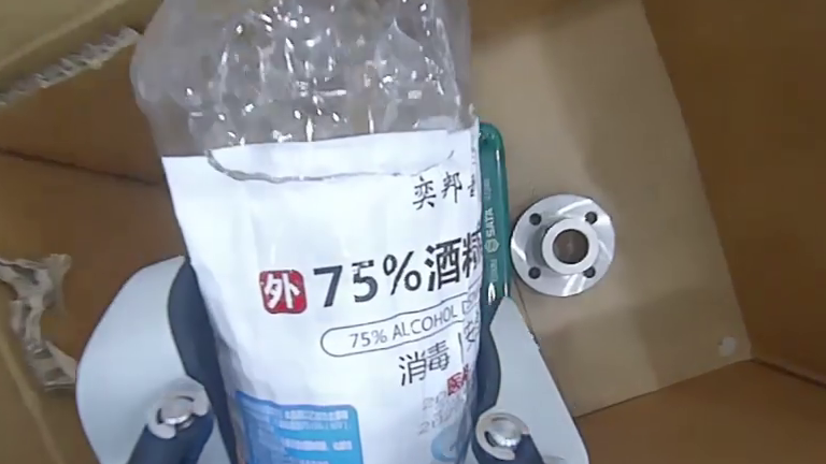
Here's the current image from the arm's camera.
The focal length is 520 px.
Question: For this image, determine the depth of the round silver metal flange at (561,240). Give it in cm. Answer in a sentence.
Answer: The depth of the round silver metal flange at (561,240) is 28.1 cm.

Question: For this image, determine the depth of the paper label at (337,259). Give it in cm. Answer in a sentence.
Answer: The depth of the paper label at (337,259) is 8.8 cm.

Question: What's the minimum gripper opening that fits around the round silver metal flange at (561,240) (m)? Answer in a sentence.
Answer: Measured across, the round silver metal flange at (561,240) comes to 0.054 m.

